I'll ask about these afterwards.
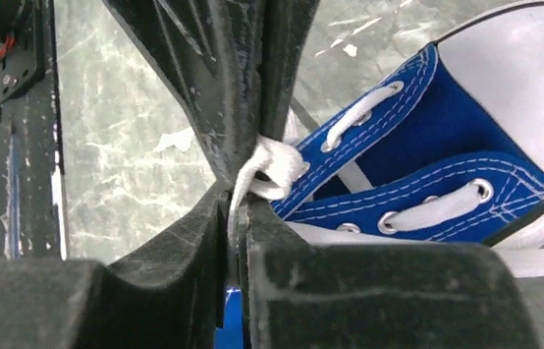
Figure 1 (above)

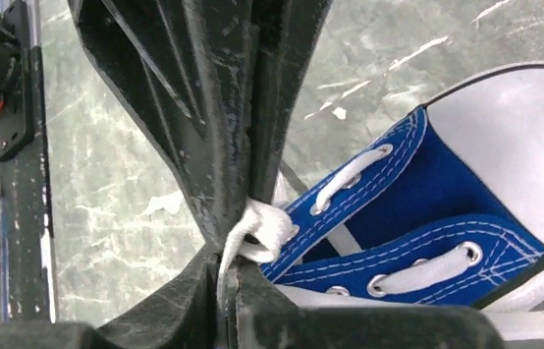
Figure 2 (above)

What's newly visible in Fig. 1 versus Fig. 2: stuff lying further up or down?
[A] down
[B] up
A
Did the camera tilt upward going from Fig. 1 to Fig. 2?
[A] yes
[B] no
A
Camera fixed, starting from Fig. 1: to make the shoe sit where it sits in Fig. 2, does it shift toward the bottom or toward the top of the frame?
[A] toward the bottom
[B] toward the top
A
